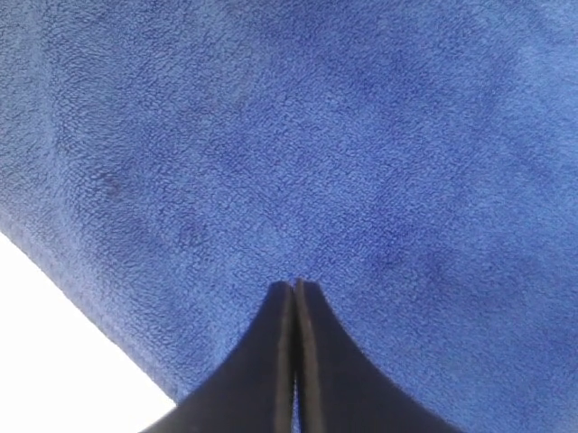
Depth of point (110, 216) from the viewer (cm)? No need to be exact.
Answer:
14cm
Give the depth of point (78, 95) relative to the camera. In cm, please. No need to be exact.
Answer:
14cm
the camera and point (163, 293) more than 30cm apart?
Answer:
no
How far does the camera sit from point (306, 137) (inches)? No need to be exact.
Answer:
6in
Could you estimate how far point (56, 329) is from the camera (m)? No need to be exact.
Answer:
0.17m
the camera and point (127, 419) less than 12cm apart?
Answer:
no
